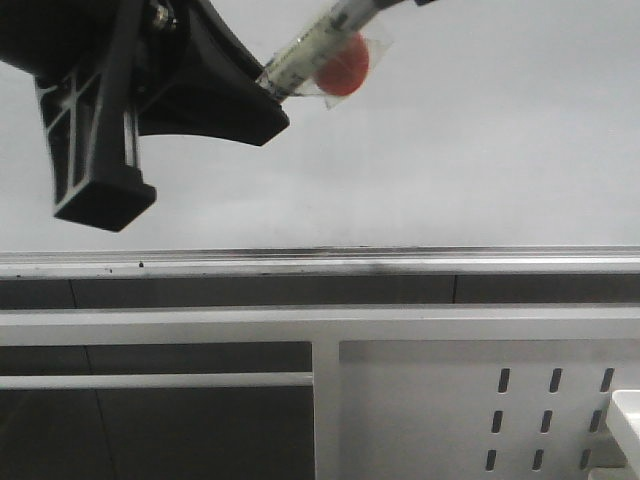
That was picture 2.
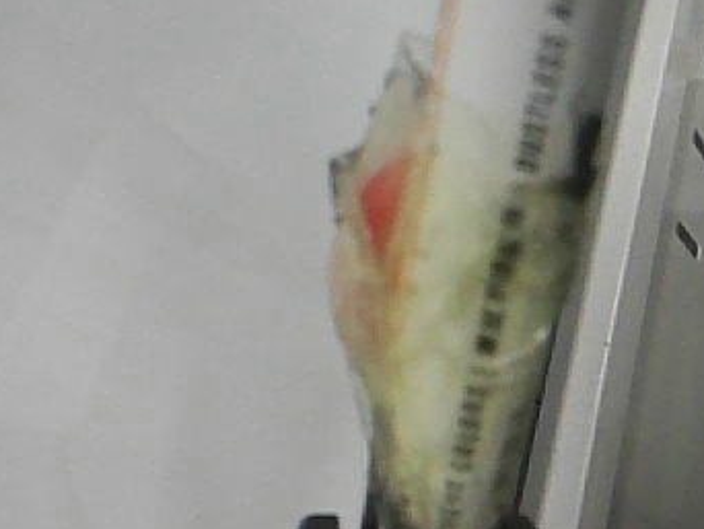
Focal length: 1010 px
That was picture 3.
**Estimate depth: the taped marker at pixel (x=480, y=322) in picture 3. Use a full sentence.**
Seen from the camera, the taped marker at pixel (x=480, y=322) in picture 3 lies at a depth of 8.7 cm.

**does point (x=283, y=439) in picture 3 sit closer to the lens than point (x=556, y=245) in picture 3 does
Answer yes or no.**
no

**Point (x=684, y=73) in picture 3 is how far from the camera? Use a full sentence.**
The camera depth at point (x=684, y=73) in picture 3 is 36.7 cm.

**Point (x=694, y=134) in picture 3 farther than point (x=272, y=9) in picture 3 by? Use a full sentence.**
Subtracting the depth of point (x=272, y=9) in picture 3 from that of point (x=694, y=134) in picture 3 gives 17.8 cm.

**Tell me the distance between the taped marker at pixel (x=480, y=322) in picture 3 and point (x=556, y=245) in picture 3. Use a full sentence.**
Measured point to point, the taped marker at pixel (x=480, y=322) in picture 3 and point (x=556, y=245) in picture 3 are 0.9 cm apart.

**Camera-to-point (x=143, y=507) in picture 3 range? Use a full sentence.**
Point (x=143, y=507) in picture 3 lies at roughly 18.1 cm from the camera.

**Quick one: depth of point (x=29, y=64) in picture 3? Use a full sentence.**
Point (x=29, y=64) in picture 3 appears at a camera distance of 16.9 cm.

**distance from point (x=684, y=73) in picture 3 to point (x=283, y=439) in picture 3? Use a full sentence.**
The direct distance between point (x=684, y=73) in picture 3 and point (x=283, y=439) in picture 3 works out to 23.5 cm.

